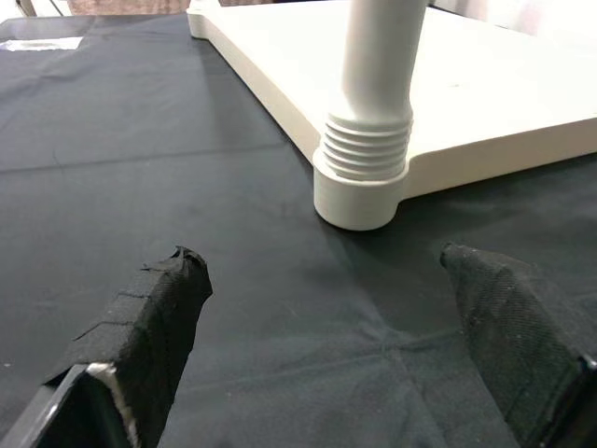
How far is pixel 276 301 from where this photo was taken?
0.603 feet

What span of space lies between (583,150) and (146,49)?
0.527 meters

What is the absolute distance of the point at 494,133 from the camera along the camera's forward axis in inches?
9.31

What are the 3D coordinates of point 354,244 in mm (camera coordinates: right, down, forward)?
(29, 11, 216)

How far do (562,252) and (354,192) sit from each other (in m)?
0.125

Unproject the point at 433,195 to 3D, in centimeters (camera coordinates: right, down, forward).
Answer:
(8.8, -1.9, 25.4)

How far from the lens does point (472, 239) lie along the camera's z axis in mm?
220

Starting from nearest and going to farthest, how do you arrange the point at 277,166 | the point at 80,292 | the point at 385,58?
the point at 385,58 → the point at 80,292 → the point at 277,166

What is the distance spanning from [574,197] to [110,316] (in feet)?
0.955

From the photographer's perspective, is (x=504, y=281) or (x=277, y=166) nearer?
(x=504, y=281)

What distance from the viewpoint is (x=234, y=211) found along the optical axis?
239 millimetres

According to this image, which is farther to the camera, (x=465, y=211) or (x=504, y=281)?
(x=465, y=211)

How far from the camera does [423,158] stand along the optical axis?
0.731ft

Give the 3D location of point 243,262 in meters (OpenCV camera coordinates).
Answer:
(-0.032, 0.021, 0.204)

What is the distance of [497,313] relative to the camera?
0.080 m

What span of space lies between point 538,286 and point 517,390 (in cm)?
2.1

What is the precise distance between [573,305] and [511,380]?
0.75 inches

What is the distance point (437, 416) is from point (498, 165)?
0.177 meters

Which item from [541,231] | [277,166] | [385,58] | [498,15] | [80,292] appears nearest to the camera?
[385,58]

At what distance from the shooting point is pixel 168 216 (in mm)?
235

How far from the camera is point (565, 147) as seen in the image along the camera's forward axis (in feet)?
0.877

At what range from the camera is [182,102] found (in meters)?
0.375

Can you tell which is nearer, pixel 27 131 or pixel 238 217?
pixel 238 217
